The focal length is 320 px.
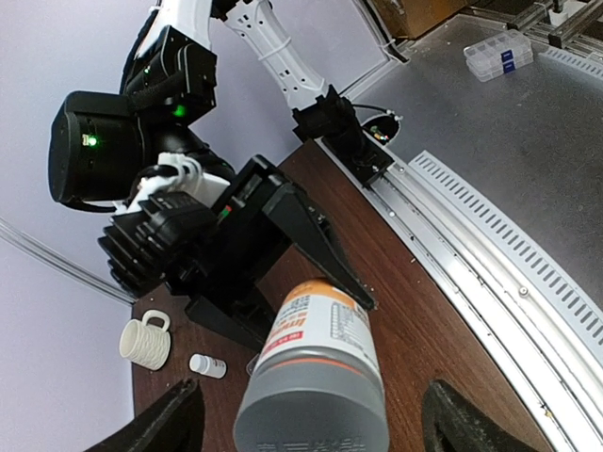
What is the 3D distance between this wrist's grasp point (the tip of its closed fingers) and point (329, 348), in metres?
0.019

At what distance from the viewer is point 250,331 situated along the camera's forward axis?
17.3 cm

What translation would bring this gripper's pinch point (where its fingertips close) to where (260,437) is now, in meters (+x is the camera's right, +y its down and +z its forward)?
(-0.017, 0.011, -0.007)

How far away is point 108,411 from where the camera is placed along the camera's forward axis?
0.565 meters

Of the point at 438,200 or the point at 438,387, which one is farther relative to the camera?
the point at 438,200

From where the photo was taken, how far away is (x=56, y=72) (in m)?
0.458

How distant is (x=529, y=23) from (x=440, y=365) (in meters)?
0.714

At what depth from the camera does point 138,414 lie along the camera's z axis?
58.6cm

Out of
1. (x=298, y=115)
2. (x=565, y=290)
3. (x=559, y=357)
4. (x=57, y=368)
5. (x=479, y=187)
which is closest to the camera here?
(x=559, y=357)

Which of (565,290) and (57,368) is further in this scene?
(57,368)

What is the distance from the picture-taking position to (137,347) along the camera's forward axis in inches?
22.13

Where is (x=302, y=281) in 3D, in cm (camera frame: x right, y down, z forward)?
(-1.2, 7.3, 50.5)

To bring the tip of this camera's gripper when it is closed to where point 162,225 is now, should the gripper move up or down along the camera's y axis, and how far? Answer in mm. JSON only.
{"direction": "up", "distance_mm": 56}

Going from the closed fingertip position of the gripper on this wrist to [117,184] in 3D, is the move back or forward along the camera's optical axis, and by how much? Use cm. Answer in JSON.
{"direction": "forward", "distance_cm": 7.9}

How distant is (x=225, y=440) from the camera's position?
1.402 ft

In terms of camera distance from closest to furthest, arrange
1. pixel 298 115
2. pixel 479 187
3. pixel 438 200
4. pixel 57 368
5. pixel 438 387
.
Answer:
pixel 438 387 < pixel 479 187 < pixel 438 200 < pixel 298 115 < pixel 57 368

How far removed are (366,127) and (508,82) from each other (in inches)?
11.65

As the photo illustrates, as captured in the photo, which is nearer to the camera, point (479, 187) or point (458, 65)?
point (479, 187)

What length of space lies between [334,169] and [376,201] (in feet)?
0.446

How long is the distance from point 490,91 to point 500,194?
0.749ft

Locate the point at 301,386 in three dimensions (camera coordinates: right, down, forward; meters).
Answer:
(-0.002, 0.043, 0.083)

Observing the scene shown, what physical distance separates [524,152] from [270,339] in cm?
44.3

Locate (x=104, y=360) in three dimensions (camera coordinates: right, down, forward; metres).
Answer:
(-0.534, 0.322, 0.659)

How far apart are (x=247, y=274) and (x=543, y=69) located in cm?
60.2

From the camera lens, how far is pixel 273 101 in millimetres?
677

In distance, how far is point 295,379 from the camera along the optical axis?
3.45 inches

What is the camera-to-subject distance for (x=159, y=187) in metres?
0.116
